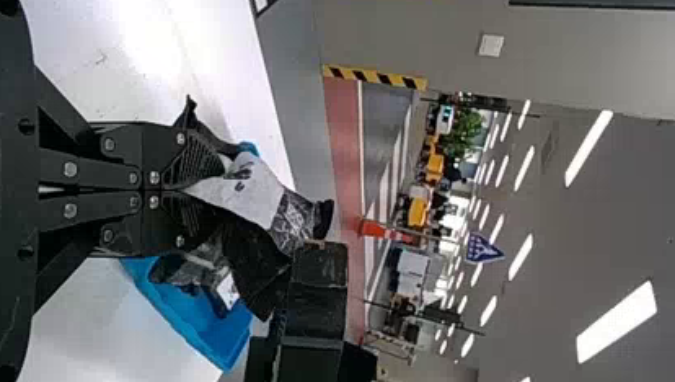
pixel (395, 296) camera depth (meters): 6.5
sensor-to-pixel (605, 123) distance (meters): 3.8
viewer distance to pixel (132, 57) (meters): 0.4
